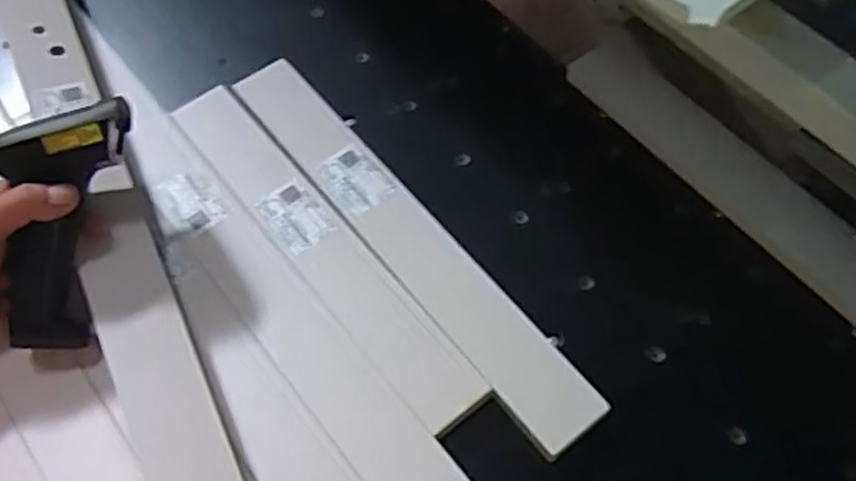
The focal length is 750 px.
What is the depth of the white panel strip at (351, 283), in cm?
55.7
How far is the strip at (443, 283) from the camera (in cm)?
55.8
